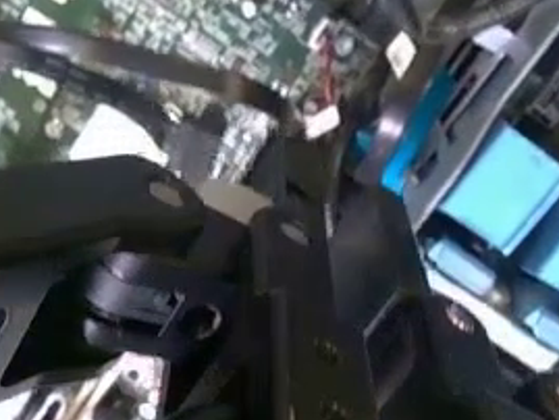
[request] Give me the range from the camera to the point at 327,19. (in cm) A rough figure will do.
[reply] 33
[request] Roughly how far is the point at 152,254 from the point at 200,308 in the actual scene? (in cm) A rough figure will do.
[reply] 1
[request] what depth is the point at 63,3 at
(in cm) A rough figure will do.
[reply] 34
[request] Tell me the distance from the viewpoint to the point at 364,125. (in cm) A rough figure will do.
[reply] 26
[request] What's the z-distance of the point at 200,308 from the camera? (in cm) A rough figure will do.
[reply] 11
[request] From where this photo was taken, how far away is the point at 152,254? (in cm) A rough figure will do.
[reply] 10
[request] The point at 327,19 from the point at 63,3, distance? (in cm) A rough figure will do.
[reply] 11
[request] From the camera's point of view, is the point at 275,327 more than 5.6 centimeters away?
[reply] Yes
